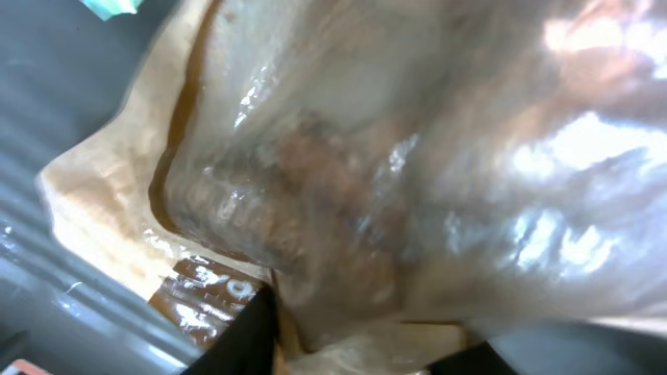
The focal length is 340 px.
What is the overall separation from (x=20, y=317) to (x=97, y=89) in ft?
0.350

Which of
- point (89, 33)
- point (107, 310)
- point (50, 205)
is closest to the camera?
point (89, 33)

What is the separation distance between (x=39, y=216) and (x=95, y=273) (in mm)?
28

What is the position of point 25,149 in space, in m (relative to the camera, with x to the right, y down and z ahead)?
(-0.100, -0.013, 0.108)

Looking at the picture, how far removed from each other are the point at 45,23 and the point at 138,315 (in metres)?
0.105

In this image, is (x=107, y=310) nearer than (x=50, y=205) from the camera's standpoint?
No

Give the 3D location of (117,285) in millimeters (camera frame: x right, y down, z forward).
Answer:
(-84, 38, 129)

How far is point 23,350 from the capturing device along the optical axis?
130mm

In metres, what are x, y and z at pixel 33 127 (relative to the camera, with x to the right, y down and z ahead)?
(-0.093, -0.019, 0.104)

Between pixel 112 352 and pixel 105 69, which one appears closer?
pixel 105 69

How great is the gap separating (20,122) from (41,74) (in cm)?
2.0

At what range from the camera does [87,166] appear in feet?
0.351

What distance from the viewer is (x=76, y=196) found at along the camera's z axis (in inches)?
4.36

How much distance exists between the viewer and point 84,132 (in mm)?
102

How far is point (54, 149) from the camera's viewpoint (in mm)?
106

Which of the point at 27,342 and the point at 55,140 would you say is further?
the point at 27,342

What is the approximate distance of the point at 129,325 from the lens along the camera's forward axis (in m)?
0.138

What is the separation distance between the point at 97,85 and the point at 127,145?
1.9cm

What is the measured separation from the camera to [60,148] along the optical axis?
4.16 inches

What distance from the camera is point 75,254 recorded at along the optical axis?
125 mm

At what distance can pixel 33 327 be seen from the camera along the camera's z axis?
135 mm

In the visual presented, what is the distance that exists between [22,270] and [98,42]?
0.106 meters

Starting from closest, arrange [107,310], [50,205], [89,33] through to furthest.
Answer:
[89,33] < [50,205] < [107,310]
